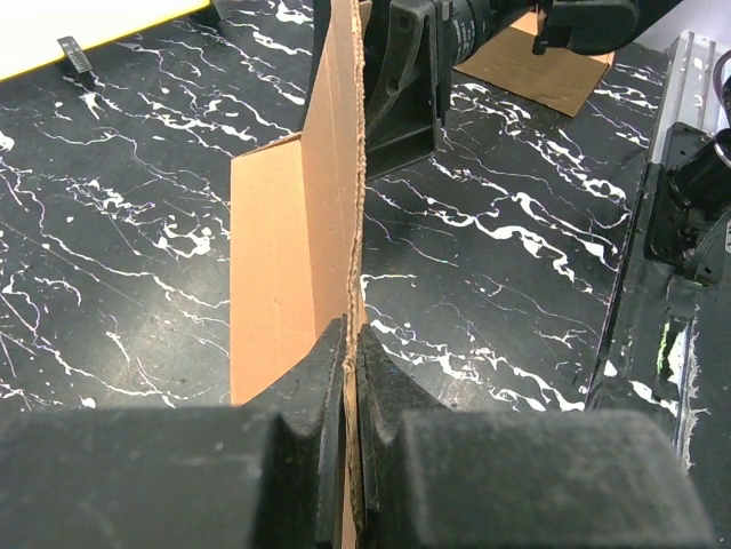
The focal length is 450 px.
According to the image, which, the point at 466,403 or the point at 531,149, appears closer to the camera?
the point at 466,403

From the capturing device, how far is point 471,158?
0.43 meters

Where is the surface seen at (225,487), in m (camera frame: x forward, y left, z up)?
(0.030, 0.009, -0.014)

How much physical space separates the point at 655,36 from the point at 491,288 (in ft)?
1.64

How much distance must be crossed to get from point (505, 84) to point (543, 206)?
0.16 metres

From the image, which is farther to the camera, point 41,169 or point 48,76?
point 48,76

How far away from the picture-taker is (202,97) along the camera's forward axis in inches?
16.51

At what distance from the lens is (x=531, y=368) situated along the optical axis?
341 mm

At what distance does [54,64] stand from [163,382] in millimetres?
330

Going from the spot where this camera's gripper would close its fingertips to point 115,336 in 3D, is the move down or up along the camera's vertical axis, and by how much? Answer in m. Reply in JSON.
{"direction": "down", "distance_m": 0.022}

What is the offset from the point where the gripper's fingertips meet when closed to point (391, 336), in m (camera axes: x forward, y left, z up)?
(0.187, -0.027, -0.025)

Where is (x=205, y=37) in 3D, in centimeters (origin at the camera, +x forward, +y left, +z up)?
(45.8, 15.7, 24.8)

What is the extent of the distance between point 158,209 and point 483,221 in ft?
0.90

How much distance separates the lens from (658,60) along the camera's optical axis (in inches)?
21.93

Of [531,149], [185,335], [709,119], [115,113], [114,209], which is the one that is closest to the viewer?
[185,335]

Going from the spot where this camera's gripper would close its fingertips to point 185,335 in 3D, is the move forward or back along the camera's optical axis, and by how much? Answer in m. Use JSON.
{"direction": "forward", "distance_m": 0.165}

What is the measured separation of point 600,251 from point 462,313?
6.11 inches

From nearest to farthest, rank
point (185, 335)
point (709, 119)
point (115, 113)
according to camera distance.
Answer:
point (185, 335)
point (115, 113)
point (709, 119)

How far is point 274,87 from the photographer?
0.44 metres

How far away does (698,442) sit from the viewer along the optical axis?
33.2 cm

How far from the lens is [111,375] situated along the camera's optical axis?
0.969 feet

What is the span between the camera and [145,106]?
0.41 metres

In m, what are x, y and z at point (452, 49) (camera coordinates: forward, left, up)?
(0.282, -0.061, 0.144)

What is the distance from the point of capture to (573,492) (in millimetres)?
30

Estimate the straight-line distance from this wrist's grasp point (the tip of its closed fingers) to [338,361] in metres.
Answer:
0.04

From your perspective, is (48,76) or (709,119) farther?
(709,119)

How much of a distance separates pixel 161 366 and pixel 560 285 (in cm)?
32.0
